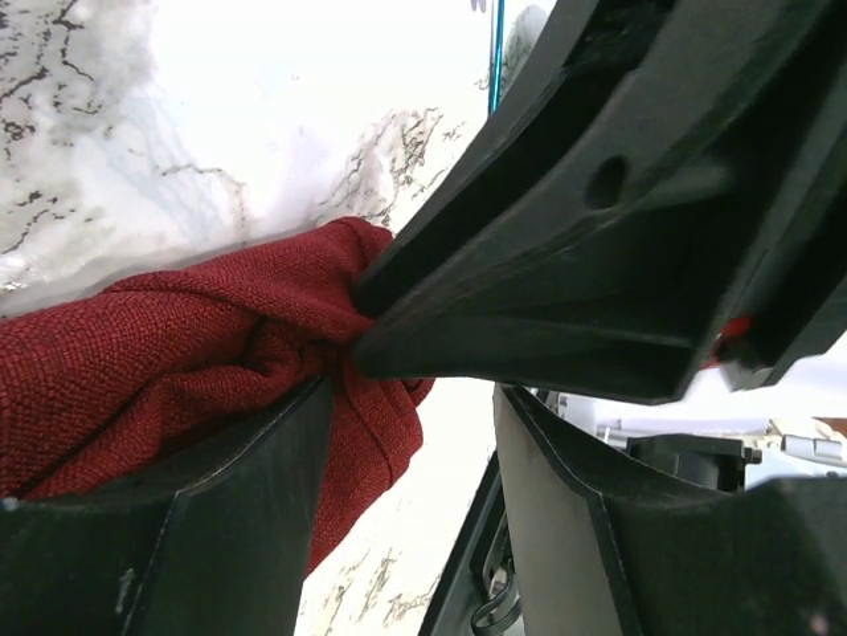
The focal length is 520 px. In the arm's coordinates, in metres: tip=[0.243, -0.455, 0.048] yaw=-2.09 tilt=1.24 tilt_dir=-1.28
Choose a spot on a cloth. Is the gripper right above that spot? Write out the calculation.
Cloth: pixel (119, 376)
Spot straight below the gripper: (404, 389)
Offset right in the image ≈ -0.073 m
Offset up in the image ≈ 0.017 m
Image right, in the arm's axes = (cos(yaw), sin(yaw)) = (cos(-2.09), sin(-2.09)) = (-0.496, -0.868)
Image up, in the arm's axes = (-sin(yaw), cos(yaw)) = (0.868, -0.496)
Move = offset right × image right + offset up × image up = -0.073 × (-0.496, -0.868) + 0.017 × (0.868, -0.496) = (0.051, 0.055) m
Target = tip + move = (0.243, -0.455) + (0.051, 0.055) = (0.294, -0.400) m
Length of the move = √(0.051² + 0.055²) = 0.075 m
Lined up (within 0.02 m)? 0.075 ≥ 0.02, so no
